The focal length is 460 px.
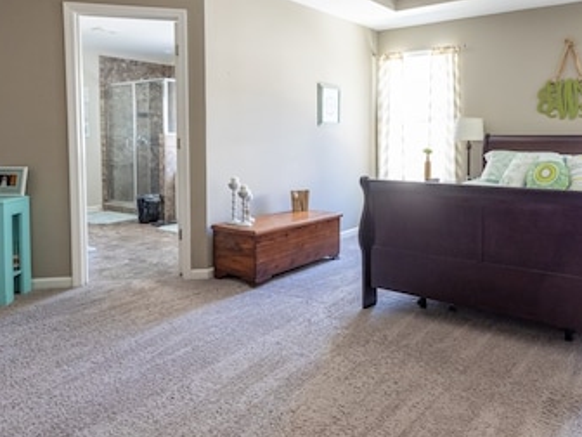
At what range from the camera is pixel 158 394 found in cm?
245

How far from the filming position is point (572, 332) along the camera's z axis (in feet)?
8.26

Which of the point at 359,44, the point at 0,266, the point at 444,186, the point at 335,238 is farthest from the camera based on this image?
the point at 359,44

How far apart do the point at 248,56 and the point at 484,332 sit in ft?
10.2

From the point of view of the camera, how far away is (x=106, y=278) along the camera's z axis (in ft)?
14.5

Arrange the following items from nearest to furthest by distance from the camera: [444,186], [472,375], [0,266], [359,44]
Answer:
[472,375], [444,186], [0,266], [359,44]

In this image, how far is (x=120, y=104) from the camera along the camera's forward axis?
7.87 metres

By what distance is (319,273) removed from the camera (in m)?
4.22

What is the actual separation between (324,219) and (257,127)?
43.0 inches

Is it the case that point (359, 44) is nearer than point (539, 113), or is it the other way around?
point (539, 113)

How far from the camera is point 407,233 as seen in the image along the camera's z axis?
308 centimetres

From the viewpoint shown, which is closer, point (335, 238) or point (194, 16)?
point (194, 16)

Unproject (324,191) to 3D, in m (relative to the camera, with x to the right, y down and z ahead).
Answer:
(0.43, -0.32, 5.29)

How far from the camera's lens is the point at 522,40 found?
436cm

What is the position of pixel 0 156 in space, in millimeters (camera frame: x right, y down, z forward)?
(-2158, -515, 4028)

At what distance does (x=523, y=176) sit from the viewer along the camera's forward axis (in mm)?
3723

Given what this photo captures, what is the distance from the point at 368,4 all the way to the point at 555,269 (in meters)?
3.37

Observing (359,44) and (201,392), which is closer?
(201,392)

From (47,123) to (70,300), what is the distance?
1.38 m

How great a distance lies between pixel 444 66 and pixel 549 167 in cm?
209

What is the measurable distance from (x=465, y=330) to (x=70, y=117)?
339cm

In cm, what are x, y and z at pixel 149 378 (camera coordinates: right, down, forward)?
(-66, 78, 260)

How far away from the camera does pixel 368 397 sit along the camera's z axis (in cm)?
222
